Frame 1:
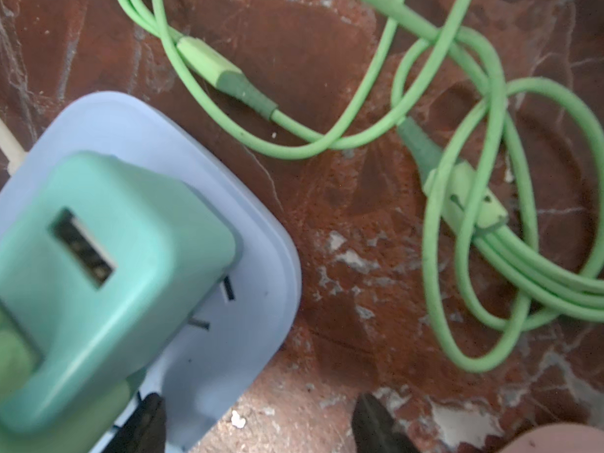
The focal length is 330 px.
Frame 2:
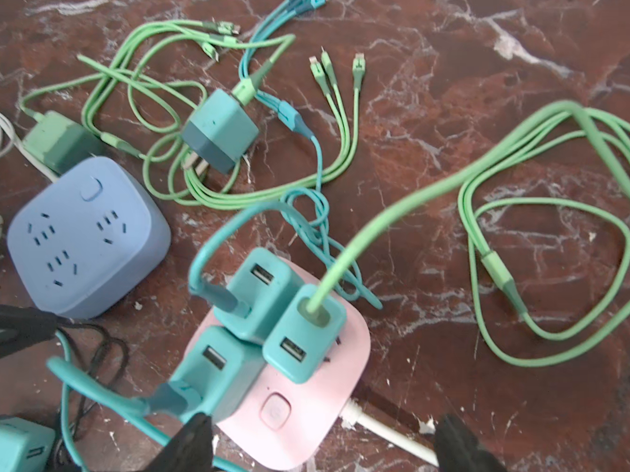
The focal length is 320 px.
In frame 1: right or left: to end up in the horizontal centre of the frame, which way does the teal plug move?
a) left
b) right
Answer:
b)
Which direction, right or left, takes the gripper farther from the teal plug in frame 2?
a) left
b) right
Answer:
b)
